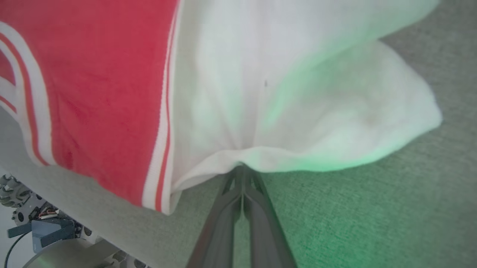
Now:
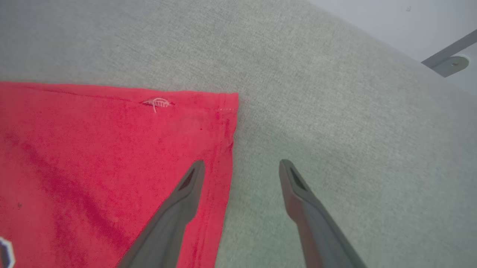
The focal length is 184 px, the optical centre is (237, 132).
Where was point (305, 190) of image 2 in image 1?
on the gripper
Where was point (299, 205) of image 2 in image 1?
on the gripper
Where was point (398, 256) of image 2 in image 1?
out of view
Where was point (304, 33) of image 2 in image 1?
out of view
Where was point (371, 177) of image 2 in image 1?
out of view
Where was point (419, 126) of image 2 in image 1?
out of view
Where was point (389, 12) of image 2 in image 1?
out of view
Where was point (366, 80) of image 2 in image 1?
out of view
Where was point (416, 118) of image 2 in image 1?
out of view
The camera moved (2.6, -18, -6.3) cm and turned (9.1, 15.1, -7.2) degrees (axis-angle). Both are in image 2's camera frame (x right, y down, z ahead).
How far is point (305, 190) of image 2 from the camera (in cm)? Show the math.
Match in image 1: it moves with the camera, so can't triangulate
Depth by eye ≈ 8.4 cm
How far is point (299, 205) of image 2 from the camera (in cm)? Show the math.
Match in image 1: it moves with the camera, so can't triangulate
Depth by eye ≈ 7.8 cm
